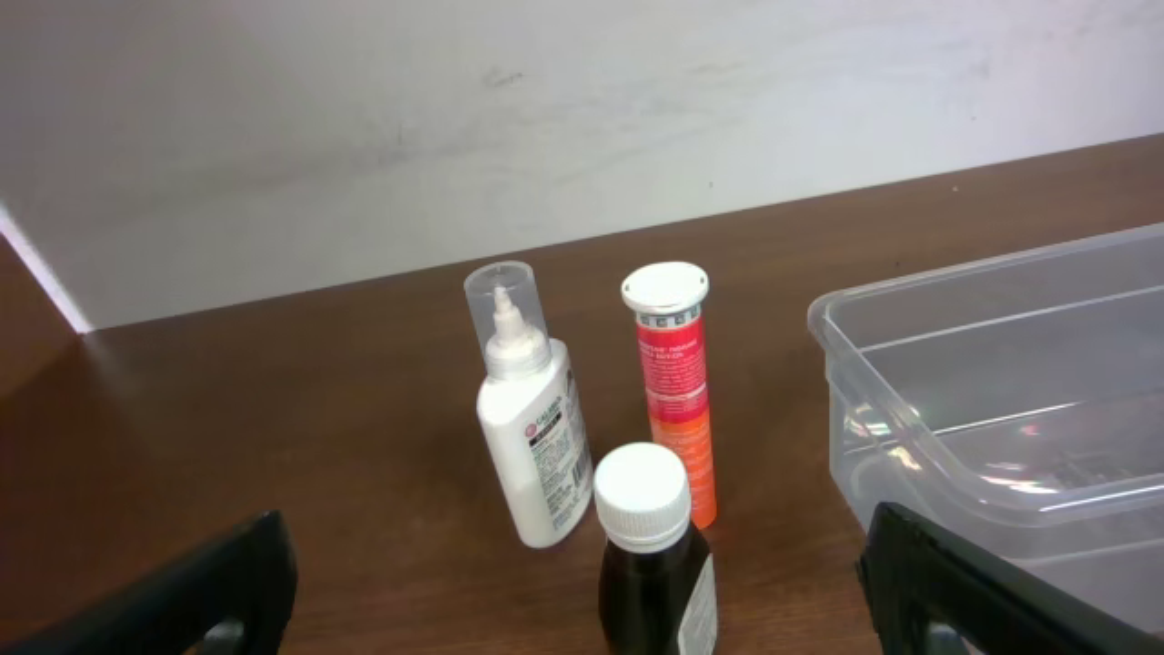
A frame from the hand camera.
Given the white cap seen at (x=641, y=475) and the white bottle seen at (x=528, y=399), the object that is smaller in reality is the white cap.
The dark bottle seen at (x=657, y=584) is the target; the vertical direction the white bottle seen at (x=528, y=399) needs to travel in the image is down.
For the white cap seen at (x=641, y=475) versus the dark bottle seen at (x=657, y=584) in the camera frame, the vertical direction is up.
